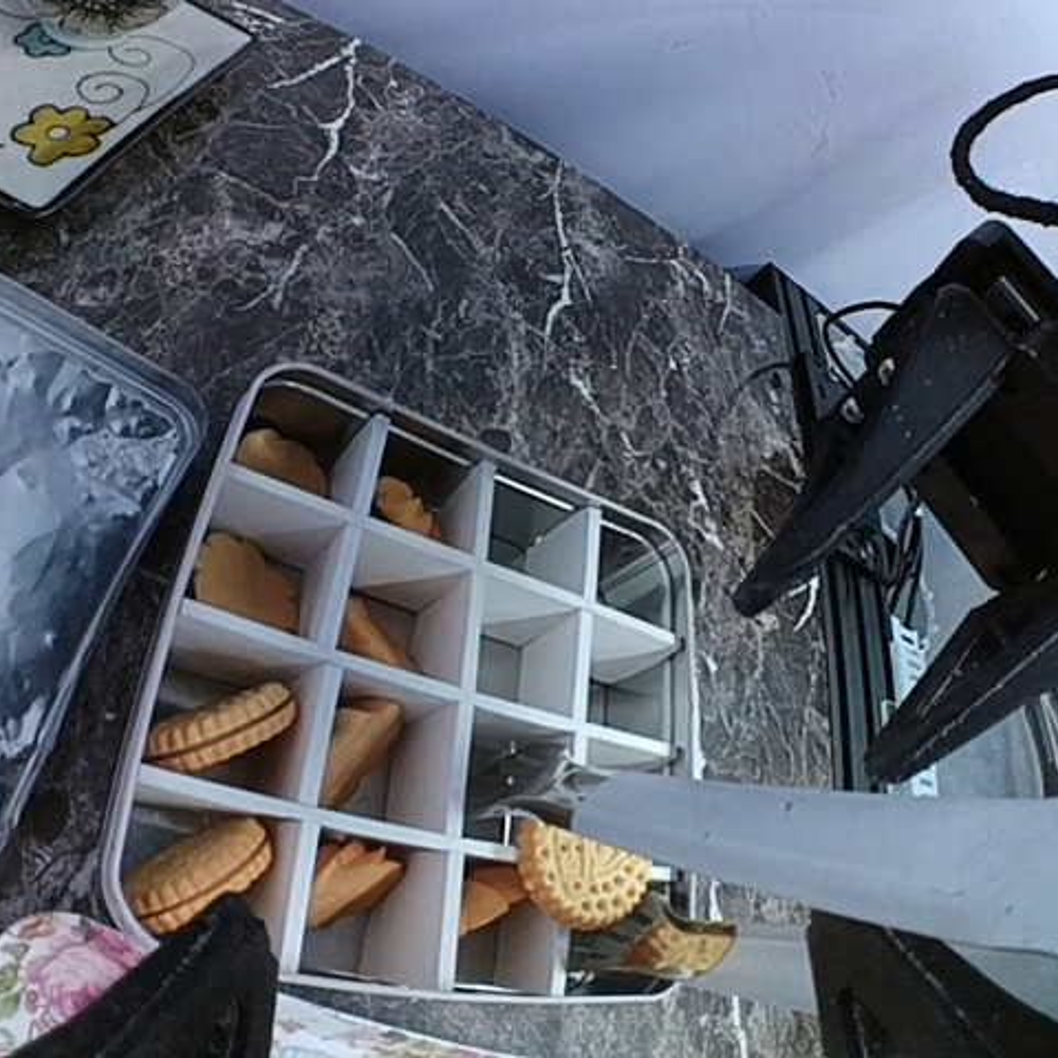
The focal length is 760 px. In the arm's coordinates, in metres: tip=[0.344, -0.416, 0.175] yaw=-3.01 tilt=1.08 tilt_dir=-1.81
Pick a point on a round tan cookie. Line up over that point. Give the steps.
Round tan cookie: at (587, 882)
Spot straight below the gripper: (307, 933)
Gap right in the picture ≈ 0.079 m
Gap up in the picture ≈ 0.019 m
Picture right, in the arm's axes = (cos(yaw), sin(yaw)) = (cos(-3.01), sin(-3.01)) = (-0.991, -0.131)
Picture up, in the arm's axes = (-sin(yaw), cos(yaw)) = (0.131, -0.991)
Move = gap right · picture right + gap up · picture up = 0.079 · (-0.991, -0.131) + 0.019 · (0.131, -0.991) = (-0.076, -0.029) m
Goal = tip + move = (0.344, -0.416) + (-0.076, -0.029) = (0.268, -0.445) m
Length of the move = √((-0.076)² + (-0.029)²) = 0.081 m
Lined up already (within 0.02 m)? 0.081 ≥ 0.02, so no
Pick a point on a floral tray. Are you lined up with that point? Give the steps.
Floral tray: at (14, 111)
Spot straight below the gripper: (307, 933)
Gap right in the picture ≈ -0.194 m
Gap up in the picture ≈ 0.299 m
Picture right, in the arm's axes = (cos(yaw), sin(yaw)) = (cos(-3.01), sin(-3.01)) = (-0.991, -0.131)
Picture up, in the arm's axes = (-sin(yaw), cos(yaw)) = (0.131, -0.991)
Move = gap right · picture right + gap up · picture up = -0.194 · (-0.991, -0.131) + 0.299 · (0.131, -0.991) = (0.231, -0.271) m
Goal = tip + move = (0.344, -0.416) + (0.231, -0.271) = (0.575, -0.687) m
Length of the move = √(0.231² + (-0.271)²) = 0.356 m
Lined up (within 0.02 m)? 0.356 ≥ 0.02, so no
